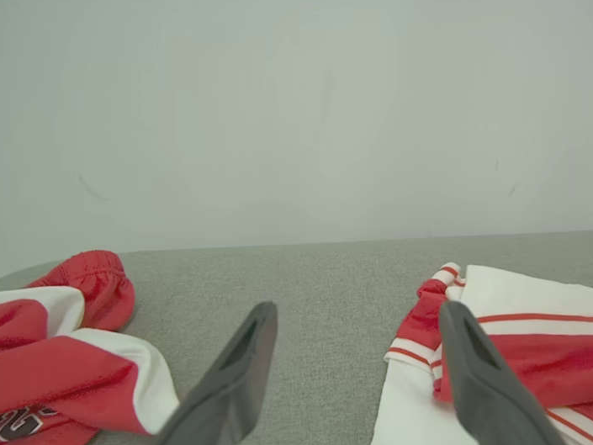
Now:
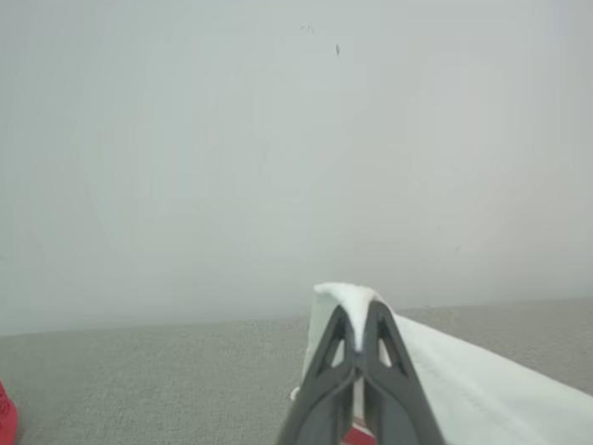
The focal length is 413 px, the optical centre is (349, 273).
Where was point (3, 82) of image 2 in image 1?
[99, 28]
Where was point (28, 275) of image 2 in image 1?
[119, 210]
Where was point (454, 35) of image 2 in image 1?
out of view
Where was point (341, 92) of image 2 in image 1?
[403, 25]
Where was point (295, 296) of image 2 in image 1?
[360, 228]
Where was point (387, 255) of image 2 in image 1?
[447, 190]
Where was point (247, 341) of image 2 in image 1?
[323, 251]
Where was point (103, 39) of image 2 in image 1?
out of view
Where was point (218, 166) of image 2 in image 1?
[288, 103]
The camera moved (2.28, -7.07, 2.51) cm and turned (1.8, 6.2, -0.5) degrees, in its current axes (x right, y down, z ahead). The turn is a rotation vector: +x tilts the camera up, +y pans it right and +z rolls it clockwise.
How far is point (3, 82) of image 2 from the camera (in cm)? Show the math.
Match in image 1: (99, 28)
Lens distortion: too large to triangulate
Depth ≈ 39.3 cm
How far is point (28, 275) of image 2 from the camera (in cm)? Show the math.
Match in image 1: (119, 210)
Lens distortion: too large to triangulate
Depth ≈ 47.2 cm
